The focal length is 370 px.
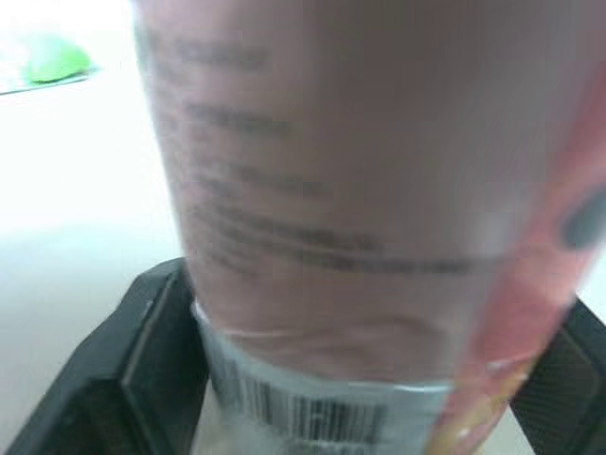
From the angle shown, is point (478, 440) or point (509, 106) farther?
point (478, 440)

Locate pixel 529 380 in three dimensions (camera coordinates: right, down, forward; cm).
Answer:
(4.2, 2.9, 7.0)

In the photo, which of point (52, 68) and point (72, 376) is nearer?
point (72, 376)

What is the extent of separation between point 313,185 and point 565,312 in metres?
0.05

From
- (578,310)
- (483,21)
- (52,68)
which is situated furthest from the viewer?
(52,68)

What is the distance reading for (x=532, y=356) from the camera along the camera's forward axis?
0.06m

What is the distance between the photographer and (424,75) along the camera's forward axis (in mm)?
40

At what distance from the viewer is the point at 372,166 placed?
45 millimetres

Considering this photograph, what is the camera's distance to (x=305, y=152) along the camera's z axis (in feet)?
0.15

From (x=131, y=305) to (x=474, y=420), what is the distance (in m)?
0.06

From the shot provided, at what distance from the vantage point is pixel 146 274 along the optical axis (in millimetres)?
71

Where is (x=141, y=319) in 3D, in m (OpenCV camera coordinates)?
(-0.028, 0.015, 0.062)

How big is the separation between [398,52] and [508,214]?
1.03 inches

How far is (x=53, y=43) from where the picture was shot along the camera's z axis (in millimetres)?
423

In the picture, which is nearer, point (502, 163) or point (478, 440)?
point (502, 163)

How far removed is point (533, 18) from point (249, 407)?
2.56 inches

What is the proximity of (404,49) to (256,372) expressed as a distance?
0.158ft

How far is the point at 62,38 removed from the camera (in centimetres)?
43.2

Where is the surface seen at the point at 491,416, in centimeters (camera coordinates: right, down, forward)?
(3.3, 3.3, 6.5)

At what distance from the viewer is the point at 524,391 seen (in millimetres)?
72

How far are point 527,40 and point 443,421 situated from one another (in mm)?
54

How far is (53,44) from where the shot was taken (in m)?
0.42

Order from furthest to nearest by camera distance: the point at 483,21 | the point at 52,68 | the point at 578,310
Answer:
the point at 52,68 > the point at 578,310 > the point at 483,21
